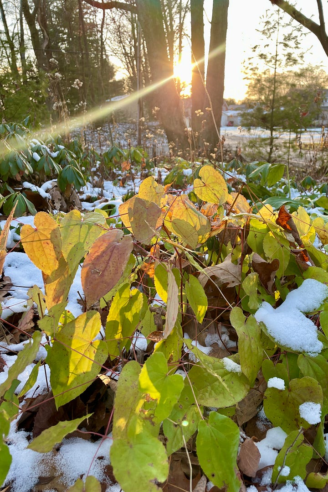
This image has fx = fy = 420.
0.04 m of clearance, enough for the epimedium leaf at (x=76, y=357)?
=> No.
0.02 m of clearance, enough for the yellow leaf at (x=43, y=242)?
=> No.
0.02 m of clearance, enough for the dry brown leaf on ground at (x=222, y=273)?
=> No.
